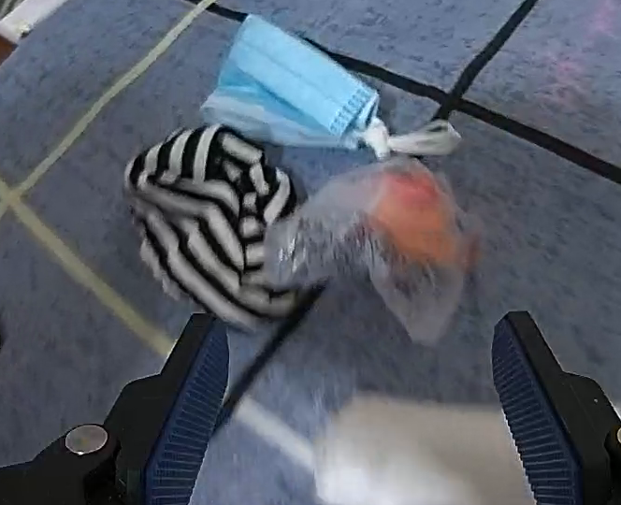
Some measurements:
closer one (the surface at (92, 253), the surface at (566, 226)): The surface at (566, 226)
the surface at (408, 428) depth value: 172mm
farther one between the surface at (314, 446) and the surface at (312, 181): The surface at (312, 181)
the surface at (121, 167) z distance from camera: 268mm
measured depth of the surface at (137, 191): 223mm
